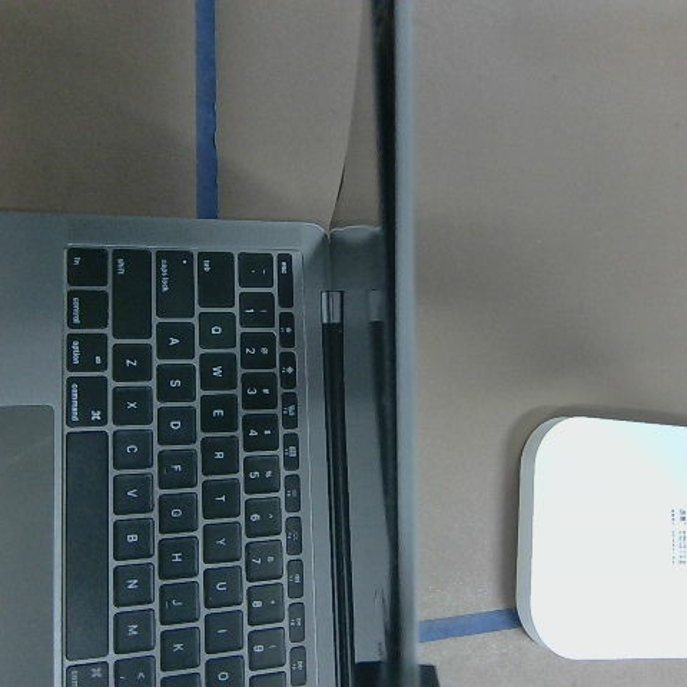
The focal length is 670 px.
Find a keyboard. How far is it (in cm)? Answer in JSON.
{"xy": [185, 437], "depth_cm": 29.9}
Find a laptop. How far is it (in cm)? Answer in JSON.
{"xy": [153, 483], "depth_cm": 29.3}
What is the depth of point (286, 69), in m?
0.340
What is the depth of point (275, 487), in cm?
30.6
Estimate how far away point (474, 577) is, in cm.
33.3
